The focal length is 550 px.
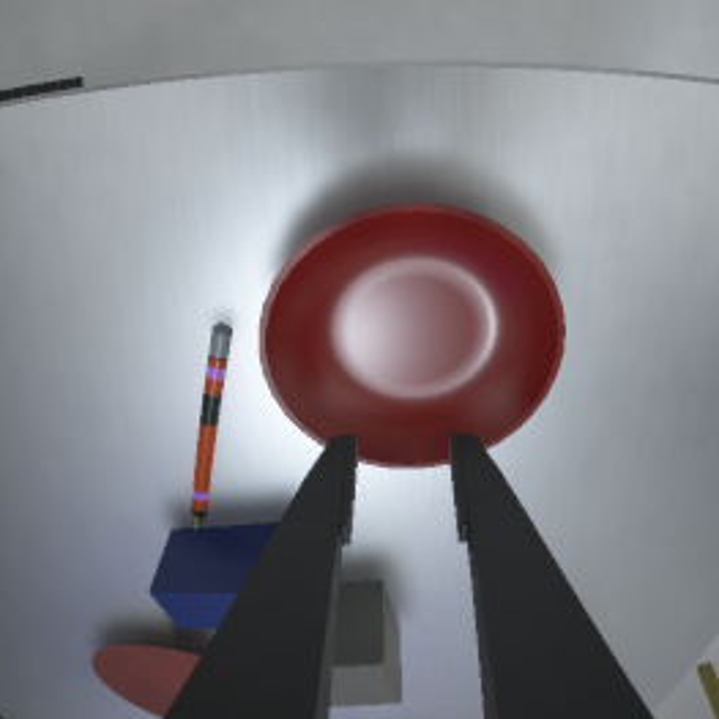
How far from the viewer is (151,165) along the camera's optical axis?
0.19m

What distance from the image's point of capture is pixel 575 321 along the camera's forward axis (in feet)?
0.73

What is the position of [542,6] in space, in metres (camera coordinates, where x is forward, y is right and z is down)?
(0.830, 0.342, -0.647)

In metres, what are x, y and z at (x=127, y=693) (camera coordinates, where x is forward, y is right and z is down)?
(0.430, -0.219, 0.325)

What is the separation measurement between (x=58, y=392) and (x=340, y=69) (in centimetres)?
20.9

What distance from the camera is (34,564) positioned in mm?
348

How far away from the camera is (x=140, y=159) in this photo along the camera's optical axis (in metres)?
0.19

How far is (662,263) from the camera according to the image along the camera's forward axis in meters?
0.21

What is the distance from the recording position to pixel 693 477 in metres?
0.28

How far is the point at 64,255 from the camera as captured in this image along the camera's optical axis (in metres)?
0.22

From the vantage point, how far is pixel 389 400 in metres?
0.24

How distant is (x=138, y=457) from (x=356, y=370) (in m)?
0.13
